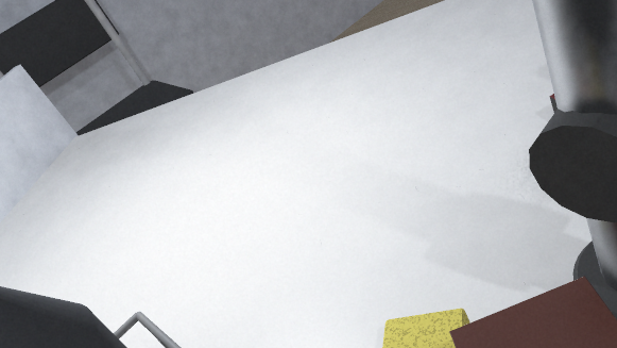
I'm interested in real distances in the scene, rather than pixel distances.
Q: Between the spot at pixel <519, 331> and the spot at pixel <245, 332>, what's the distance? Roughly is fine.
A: 33 centimetres
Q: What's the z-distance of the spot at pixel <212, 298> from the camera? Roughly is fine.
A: 71 centimetres
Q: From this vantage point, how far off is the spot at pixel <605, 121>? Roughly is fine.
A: 33 centimetres
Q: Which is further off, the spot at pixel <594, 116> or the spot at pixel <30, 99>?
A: the spot at pixel <30, 99>
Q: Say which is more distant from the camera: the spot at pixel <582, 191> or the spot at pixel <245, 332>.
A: the spot at pixel <245, 332>
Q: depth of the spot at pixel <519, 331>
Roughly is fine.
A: 38 centimetres
